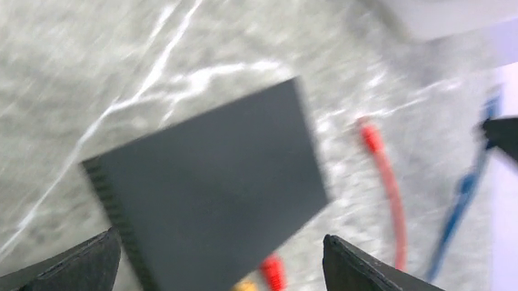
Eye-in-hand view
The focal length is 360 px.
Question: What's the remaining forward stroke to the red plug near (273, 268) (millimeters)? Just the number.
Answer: 38

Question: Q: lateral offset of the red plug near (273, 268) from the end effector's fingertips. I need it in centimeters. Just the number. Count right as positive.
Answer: +3.2

